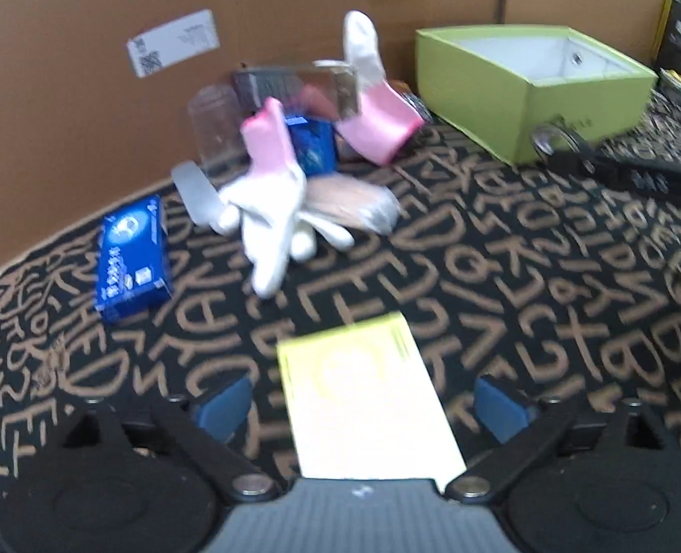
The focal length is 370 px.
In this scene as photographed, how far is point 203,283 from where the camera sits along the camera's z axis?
24.8 centimetres

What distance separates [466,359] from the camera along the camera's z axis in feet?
0.62

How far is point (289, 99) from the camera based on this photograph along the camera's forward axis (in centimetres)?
26.9

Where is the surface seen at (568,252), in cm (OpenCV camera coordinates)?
(16.4, -1.9, 23.4)

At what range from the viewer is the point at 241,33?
29.2cm

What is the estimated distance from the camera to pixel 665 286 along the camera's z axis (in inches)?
7.90

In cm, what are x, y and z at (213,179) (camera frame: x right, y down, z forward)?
(-12.3, -9.4, 33.8)

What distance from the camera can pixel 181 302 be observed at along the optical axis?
0.24 metres

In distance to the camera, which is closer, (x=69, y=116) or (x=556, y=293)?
(x=556, y=293)

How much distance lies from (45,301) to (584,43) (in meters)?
0.73

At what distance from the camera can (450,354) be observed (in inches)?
7.59

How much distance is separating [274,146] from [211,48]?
0.14m

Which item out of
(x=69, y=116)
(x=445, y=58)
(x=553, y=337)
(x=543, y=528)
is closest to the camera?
(x=543, y=528)

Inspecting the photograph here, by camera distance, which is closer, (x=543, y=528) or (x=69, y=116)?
(x=543, y=528)

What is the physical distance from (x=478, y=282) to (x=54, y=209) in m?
0.41

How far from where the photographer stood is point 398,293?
0.737 ft

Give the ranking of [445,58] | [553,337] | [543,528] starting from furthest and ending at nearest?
[445,58]
[553,337]
[543,528]

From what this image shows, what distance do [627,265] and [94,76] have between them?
1.565ft

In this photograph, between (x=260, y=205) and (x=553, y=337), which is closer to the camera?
(x=553, y=337)

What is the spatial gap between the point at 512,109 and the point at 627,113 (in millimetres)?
217

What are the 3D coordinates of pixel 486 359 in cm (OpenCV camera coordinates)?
(7.9, 4.5, 18.8)

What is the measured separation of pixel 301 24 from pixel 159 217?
23.1 centimetres

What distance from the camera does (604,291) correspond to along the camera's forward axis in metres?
0.21
